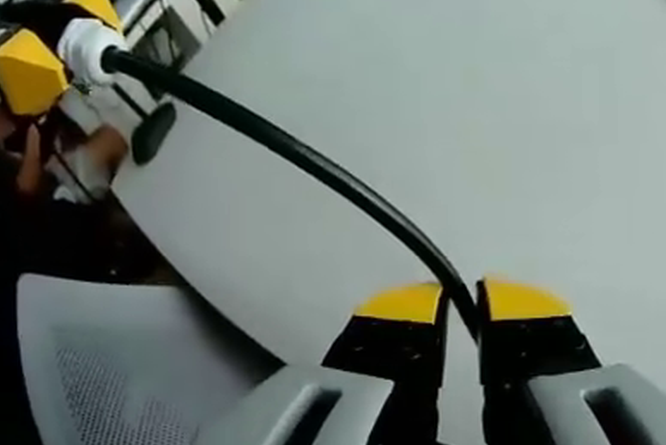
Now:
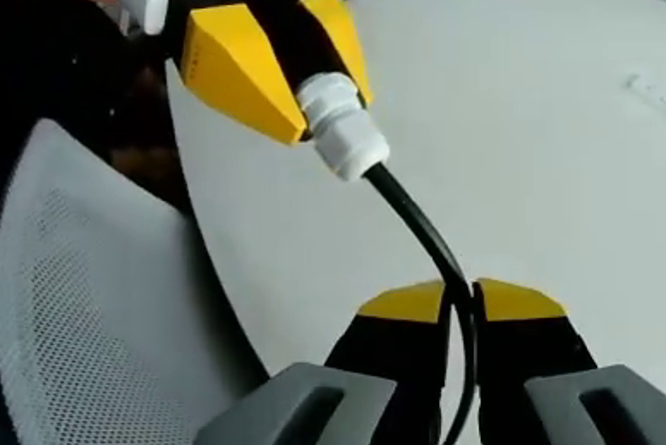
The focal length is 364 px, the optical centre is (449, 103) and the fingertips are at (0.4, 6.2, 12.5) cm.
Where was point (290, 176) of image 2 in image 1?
[232, 183]
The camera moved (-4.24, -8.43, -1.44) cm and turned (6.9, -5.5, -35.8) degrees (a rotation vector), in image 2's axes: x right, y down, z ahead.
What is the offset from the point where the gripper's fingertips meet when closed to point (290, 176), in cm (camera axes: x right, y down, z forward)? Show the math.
Match in image 1: (232, 183)
Lens distortion: too large to triangulate
Depth by eye ≈ 32.5 cm
Right of the camera ≈ -15.4 cm
Down from the camera ≈ 7.0 cm
Offset = (right, down, depth) − fingertips = (-15.4, 7.0, 32.5) − (0.4, 6.2, 12.5) = (-15.8, 0.8, 20.0) cm
Is that point where the fingertips would close? no
